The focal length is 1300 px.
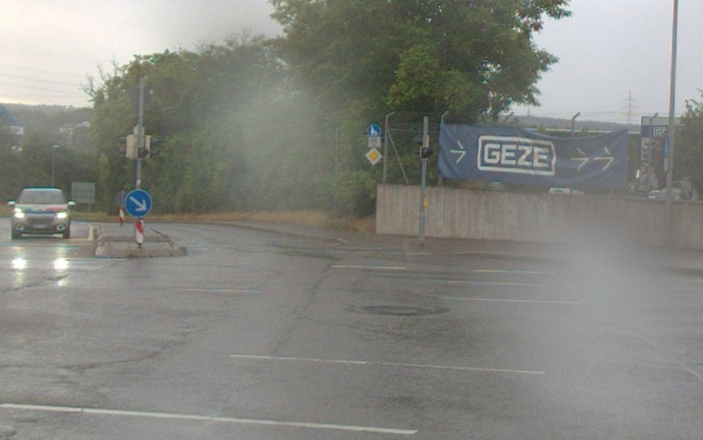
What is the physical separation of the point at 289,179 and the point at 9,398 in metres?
51.8

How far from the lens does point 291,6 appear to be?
5161 centimetres

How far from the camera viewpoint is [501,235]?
36.4m

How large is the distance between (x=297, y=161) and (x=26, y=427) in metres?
51.5

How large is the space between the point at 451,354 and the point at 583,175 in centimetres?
2277

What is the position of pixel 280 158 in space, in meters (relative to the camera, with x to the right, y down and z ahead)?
(-3.43, -2.88, 64.04)

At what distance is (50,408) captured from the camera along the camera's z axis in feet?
30.9

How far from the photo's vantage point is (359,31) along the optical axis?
44.8 meters

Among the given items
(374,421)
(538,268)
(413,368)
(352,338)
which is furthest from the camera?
(538,268)

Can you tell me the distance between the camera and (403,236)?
1490 inches

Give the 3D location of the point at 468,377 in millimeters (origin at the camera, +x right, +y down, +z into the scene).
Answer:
(975, 1237, 10779)

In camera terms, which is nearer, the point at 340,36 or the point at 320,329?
the point at 320,329

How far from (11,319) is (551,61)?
28.3m

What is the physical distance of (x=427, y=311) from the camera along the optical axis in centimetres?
1659

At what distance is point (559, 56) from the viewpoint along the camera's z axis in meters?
41.4

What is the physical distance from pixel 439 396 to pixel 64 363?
12.2 ft

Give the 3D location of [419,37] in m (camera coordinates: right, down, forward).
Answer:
(2.17, -5.56, 41.52)

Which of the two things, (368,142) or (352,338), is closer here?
(352,338)

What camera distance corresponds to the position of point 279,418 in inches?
346

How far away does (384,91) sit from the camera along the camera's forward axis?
147 ft

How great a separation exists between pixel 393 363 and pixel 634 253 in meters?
18.2

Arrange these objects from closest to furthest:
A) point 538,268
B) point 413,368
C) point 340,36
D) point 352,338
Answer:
point 413,368
point 352,338
point 538,268
point 340,36
